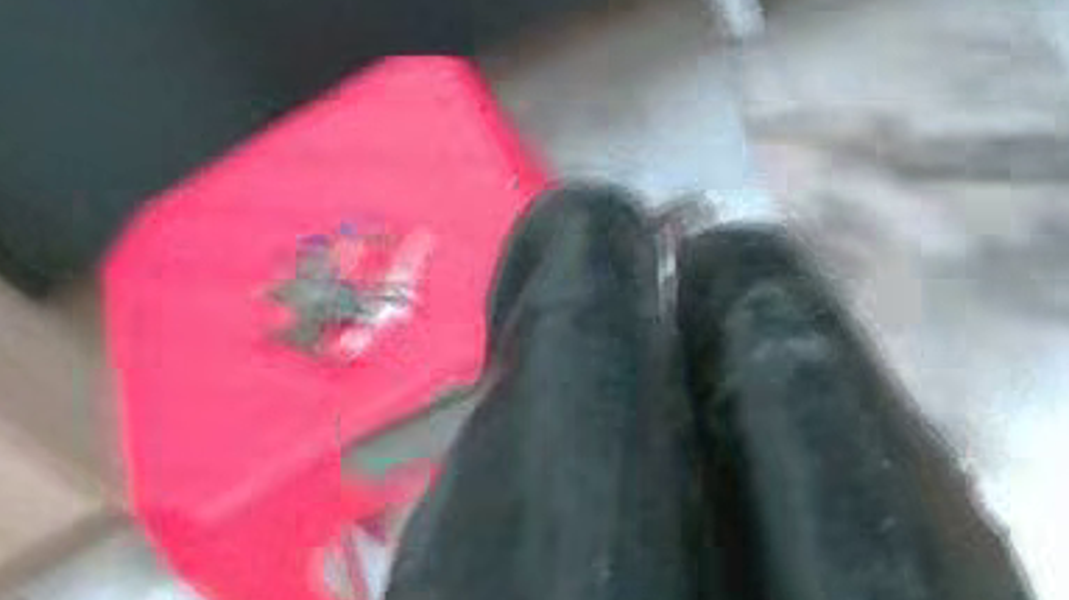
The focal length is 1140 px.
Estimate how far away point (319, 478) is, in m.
0.58
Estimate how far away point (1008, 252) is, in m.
1.04
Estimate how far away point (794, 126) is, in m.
1.24
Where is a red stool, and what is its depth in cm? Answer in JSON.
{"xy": [294, 291], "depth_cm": 63.6}
